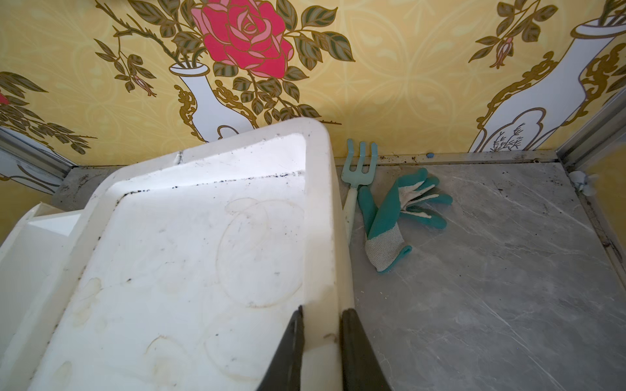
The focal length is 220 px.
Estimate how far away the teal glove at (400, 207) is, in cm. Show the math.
True span ≈ 15.3 cm
Edges: (367, 233), (438, 180)
Span in the image = √((438 - 367)² + (233 - 180)²) = 89 px
Depth = focal length · true span / span in the image = 220 · 15.3 / 89 = 37.8 cm
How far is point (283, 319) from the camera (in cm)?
11.6
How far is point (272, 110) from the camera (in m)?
0.402
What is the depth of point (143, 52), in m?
0.334
